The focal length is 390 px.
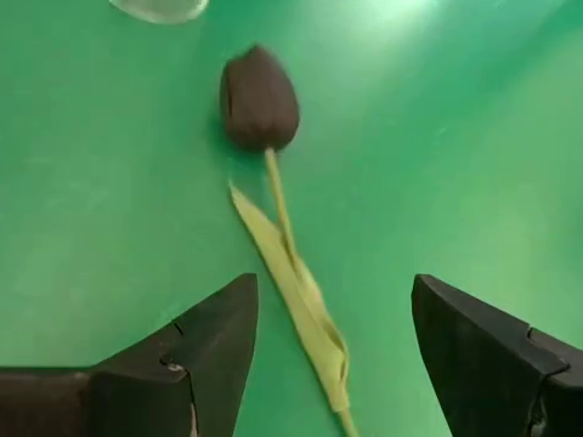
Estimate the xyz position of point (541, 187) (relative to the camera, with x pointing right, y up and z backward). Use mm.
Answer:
(168, 21, -265)

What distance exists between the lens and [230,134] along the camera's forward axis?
0.180 m

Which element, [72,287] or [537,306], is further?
[537,306]

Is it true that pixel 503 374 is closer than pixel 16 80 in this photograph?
Yes

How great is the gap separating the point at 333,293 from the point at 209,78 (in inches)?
4.71

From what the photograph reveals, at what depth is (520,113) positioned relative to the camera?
28.2 centimetres

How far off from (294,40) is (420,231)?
127 millimetres

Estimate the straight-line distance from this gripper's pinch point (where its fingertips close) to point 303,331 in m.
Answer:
0.067

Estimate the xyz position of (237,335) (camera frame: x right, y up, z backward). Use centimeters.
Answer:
(-1.2, -2.6, -8.7)

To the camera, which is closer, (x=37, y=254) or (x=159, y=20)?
(x=37, y=254)

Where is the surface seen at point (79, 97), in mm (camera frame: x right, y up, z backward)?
(-90, 51, -166)

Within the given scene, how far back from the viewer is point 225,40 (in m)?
0.203

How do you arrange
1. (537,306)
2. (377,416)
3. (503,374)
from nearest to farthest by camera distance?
(503,374)
(377,416)
(537,306)

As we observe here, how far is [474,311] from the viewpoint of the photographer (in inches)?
3.03

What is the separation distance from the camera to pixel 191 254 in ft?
0.537

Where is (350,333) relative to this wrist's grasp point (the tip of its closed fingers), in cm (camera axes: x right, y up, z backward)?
(1.8, -3.3, -7.1)

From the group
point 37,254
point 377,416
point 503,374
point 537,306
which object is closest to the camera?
point 503,374

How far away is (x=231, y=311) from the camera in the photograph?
0.271 ft

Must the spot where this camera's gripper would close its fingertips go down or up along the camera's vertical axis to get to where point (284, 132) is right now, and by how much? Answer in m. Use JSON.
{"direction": "up", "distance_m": 0.060}

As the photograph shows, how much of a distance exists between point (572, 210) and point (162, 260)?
10.70 inches

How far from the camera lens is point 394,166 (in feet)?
0.723

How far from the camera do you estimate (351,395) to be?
0.172 meters

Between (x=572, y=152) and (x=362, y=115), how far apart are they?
18.3 cm

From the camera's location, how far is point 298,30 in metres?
0.224

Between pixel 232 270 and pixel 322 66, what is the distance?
0.128 meters

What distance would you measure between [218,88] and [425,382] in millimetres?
175

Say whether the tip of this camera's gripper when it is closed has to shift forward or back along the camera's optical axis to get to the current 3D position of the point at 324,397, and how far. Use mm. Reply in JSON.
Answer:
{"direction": "forward", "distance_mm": 58}
